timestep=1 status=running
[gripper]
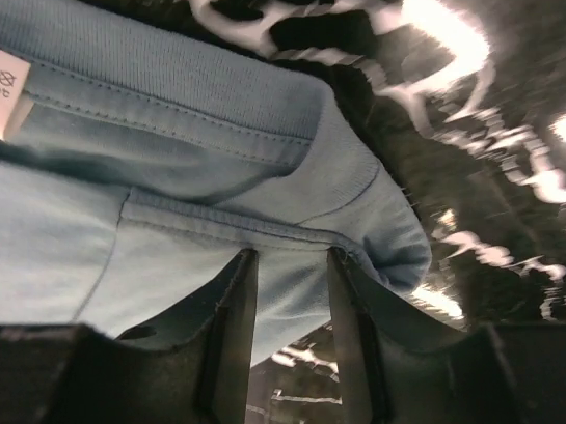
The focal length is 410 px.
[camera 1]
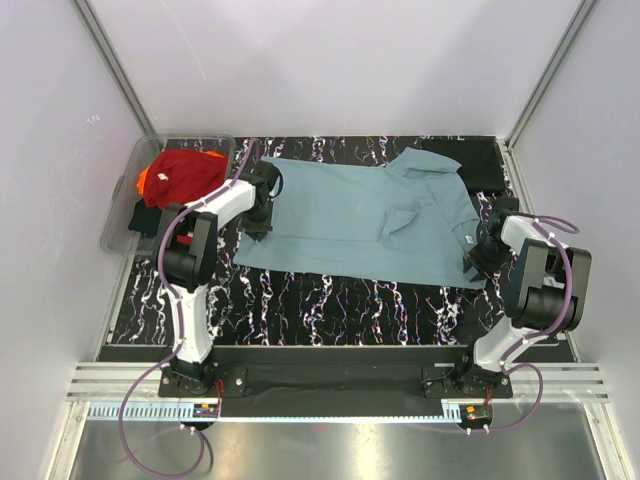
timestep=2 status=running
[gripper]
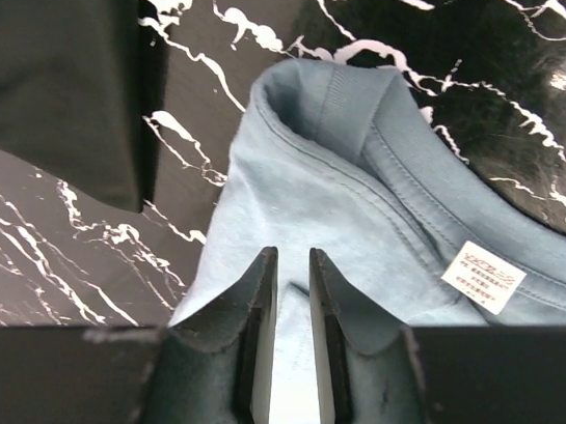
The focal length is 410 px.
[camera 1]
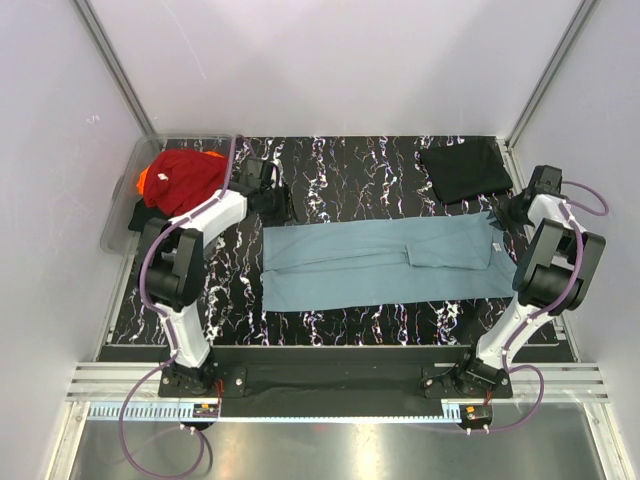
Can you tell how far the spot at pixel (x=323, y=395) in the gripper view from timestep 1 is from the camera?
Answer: Close to 236 mm.
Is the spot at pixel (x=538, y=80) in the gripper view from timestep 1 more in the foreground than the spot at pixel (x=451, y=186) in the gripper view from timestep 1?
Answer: yes
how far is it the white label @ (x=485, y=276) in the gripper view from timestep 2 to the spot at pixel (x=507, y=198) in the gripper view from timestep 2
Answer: I'd say 31 mm.
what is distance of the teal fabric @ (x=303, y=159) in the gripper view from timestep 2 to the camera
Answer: Estimated at 162 mm.
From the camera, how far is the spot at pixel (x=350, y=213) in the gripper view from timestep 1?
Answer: 132 mm or so.
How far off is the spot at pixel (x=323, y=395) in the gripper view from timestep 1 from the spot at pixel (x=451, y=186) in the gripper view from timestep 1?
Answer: roughly 161 mm
